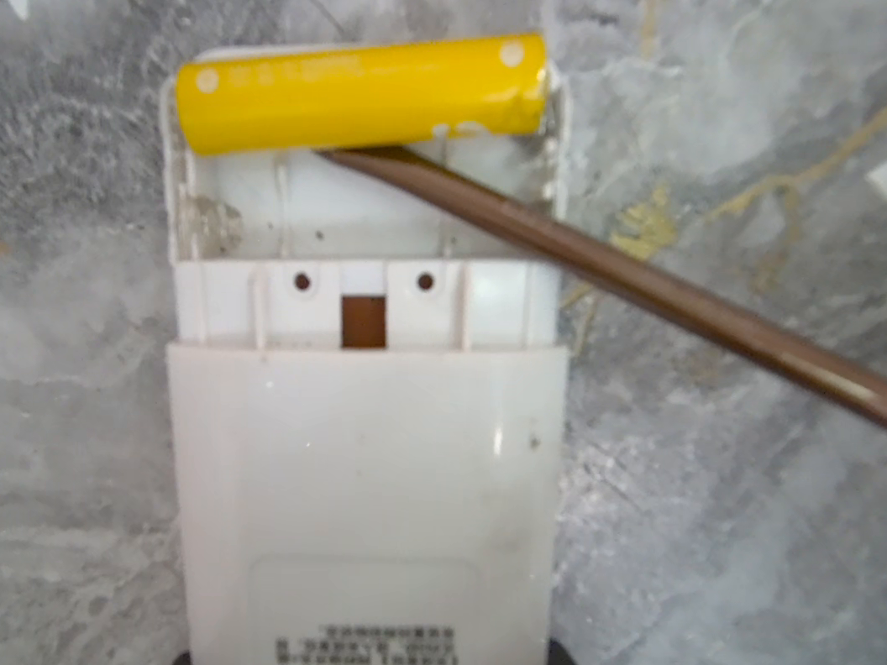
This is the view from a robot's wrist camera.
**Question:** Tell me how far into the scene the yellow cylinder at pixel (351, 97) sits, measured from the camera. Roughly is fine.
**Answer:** The camera is separated from the yellow cylinder at pixel (351, 97) by 7 cm.

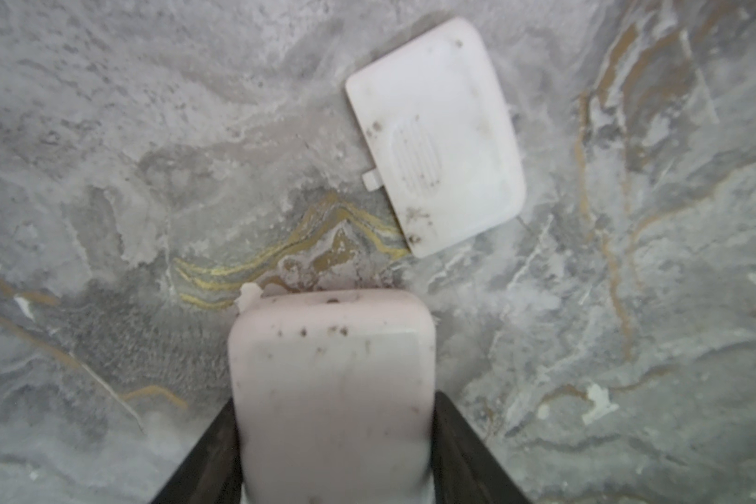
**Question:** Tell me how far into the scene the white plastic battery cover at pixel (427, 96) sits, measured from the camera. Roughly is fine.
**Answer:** The camera is separated from the white plastic battery cover at pixel (427, 96) by 8 cm.

